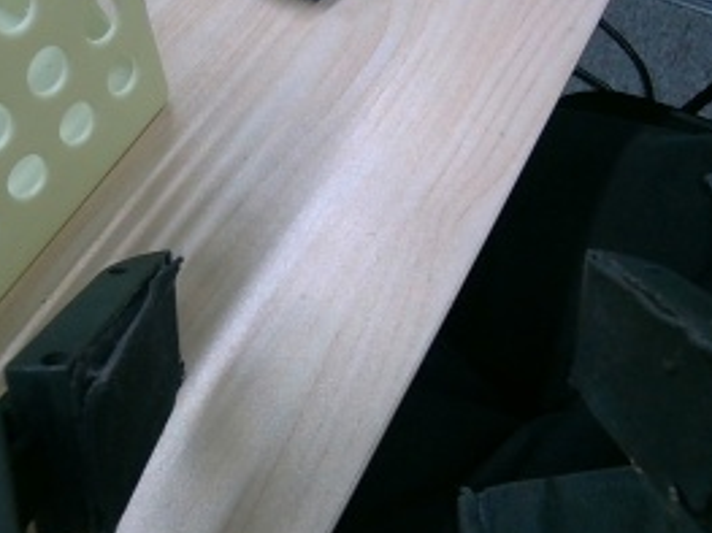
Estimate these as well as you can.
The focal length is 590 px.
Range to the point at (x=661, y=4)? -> about 1.106 m
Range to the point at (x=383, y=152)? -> about 0.144 m
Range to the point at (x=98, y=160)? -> about 0.132 m
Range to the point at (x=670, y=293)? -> about 0.082 m
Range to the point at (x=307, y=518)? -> about 0.110 m
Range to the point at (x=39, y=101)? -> about 0.105 m
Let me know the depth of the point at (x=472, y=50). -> about 0.159 m
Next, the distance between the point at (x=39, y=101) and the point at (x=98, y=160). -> about 0.027 m
